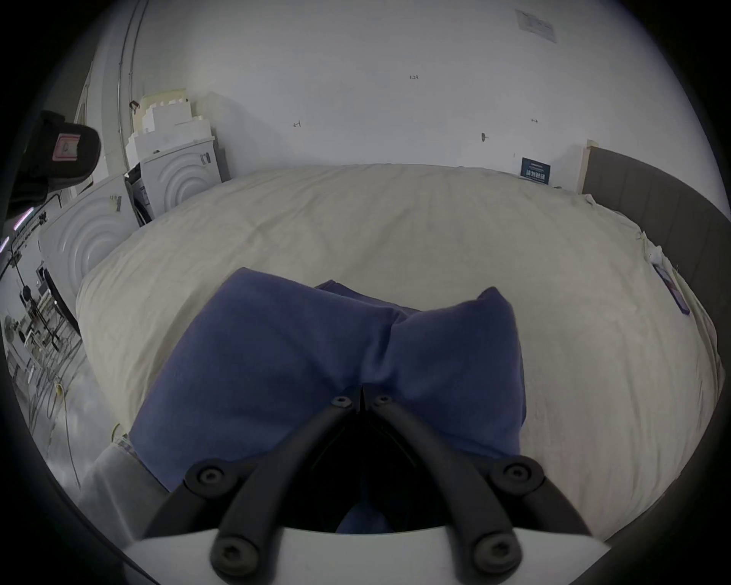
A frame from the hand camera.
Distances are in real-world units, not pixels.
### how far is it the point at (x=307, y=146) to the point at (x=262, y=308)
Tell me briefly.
Somewhere around 1.238 meters.

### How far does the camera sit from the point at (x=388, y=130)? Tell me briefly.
Depth: 0.867 meters.

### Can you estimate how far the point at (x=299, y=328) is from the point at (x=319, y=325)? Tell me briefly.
Straight line: 0.012 meters.

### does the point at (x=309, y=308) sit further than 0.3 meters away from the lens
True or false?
False

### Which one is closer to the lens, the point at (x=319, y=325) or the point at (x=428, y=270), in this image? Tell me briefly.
the point at (x=319, y=325)

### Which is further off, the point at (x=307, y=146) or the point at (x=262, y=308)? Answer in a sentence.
I think the point at (x=307, y=146).

